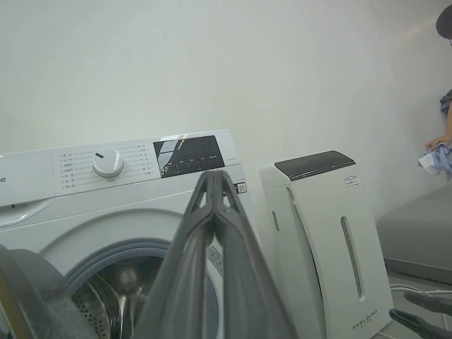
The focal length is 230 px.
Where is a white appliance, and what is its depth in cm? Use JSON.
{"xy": [332, 278], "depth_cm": 79.9}
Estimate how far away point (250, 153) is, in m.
1.186
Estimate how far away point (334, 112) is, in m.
1.384
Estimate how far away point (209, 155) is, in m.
0.540
